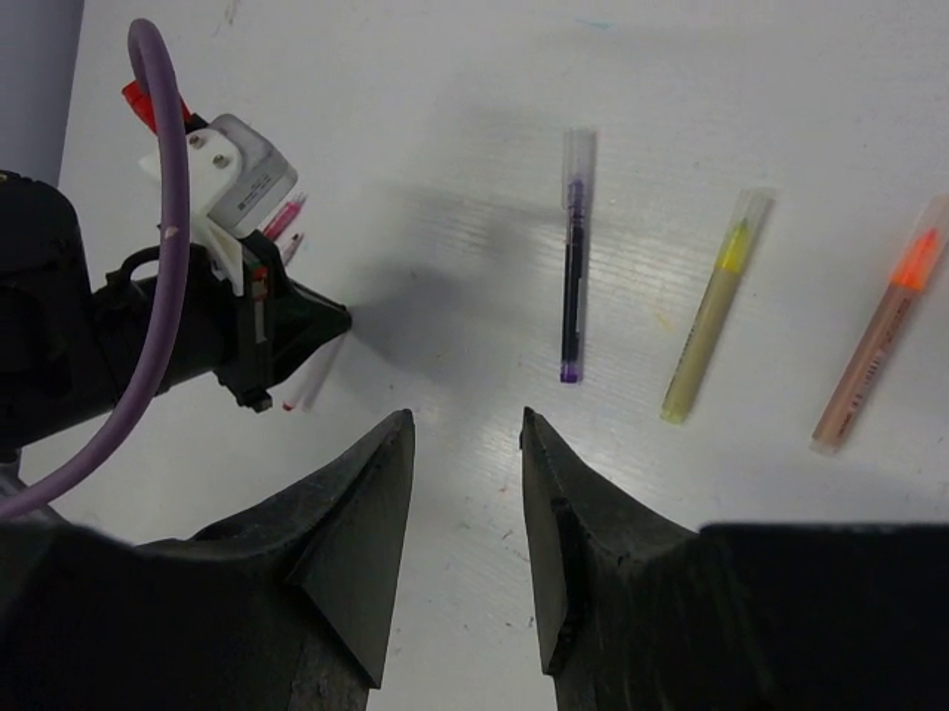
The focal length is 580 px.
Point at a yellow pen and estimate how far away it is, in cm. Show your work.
Location: (712, 311)
Endpoints: (668, 422), (761, 189)
Size in the image = sqrt((761 - 668)^2 + (422 - 189)^2) = 251 px
Real size: about 12.3 cm
Distance from the camera = focal length * real size / size in the image = 580 * 12.3 / 251 = 28.4 cm
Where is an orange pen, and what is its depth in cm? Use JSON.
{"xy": [877, 362], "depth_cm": 25.3}
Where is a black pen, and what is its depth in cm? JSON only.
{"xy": [571, 267], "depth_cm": 32.4}
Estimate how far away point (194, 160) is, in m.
0.245
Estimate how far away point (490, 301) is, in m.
0.356
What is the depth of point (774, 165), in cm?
27.7
